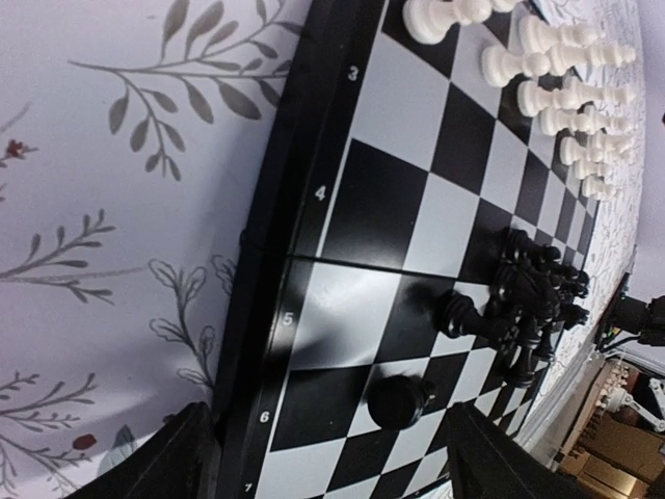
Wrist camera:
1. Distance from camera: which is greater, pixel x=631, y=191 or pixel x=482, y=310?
Pixel x=631, y=191
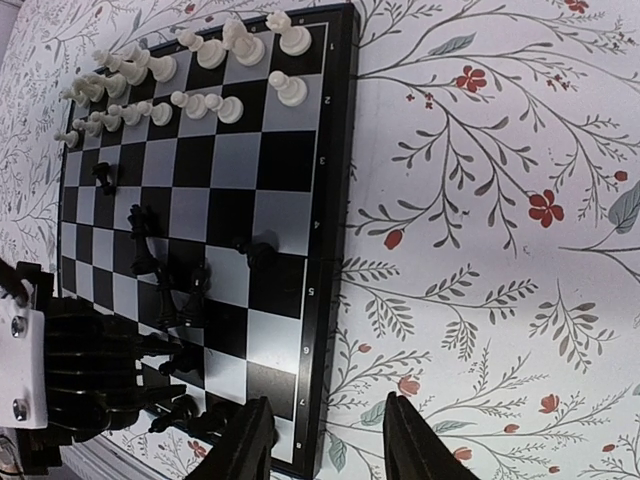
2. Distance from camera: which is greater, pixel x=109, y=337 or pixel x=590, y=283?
Pixel x=590, y=283
